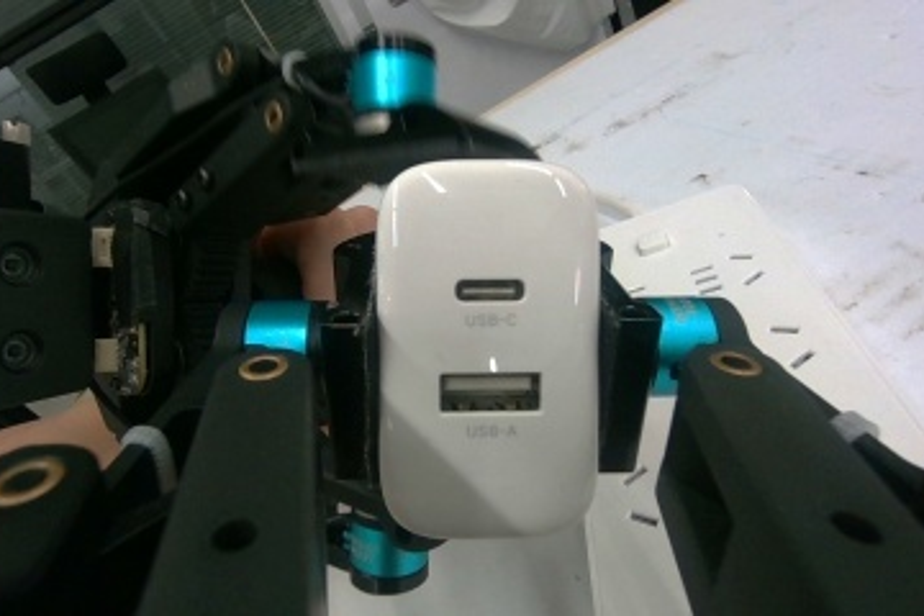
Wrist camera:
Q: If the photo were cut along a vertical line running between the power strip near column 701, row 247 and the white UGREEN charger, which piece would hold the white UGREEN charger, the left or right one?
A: left
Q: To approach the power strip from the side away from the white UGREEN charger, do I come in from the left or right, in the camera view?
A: right
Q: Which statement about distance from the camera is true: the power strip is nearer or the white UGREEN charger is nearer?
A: the white UGREEN charger is nearer
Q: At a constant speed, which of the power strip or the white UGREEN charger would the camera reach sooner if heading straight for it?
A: the white UGREEN charger
